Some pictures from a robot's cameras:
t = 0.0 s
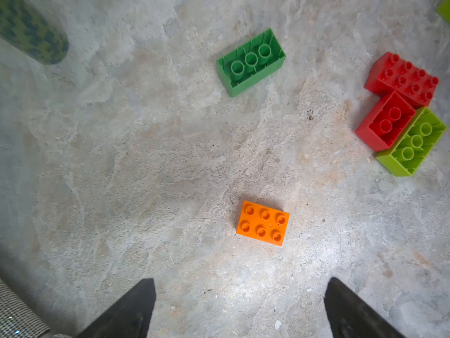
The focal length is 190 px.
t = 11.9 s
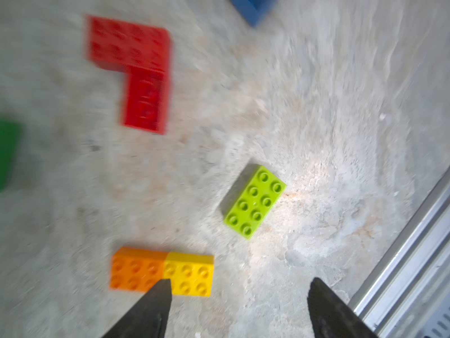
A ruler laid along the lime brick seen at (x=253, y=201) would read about 6.6 cm.
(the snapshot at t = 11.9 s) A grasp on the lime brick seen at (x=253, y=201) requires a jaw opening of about 3.5 cm.
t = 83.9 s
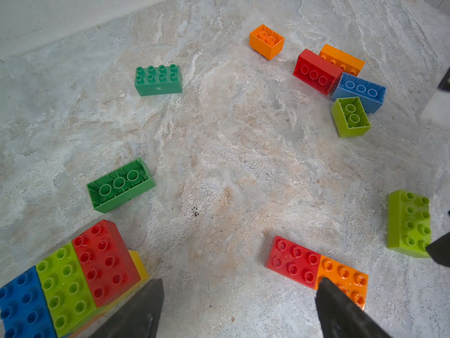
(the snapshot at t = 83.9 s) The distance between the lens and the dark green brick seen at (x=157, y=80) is 26.9 cm.
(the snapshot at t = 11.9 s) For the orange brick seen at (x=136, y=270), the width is 4.7 cm.
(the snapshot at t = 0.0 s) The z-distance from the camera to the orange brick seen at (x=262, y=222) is 18.4 cm.
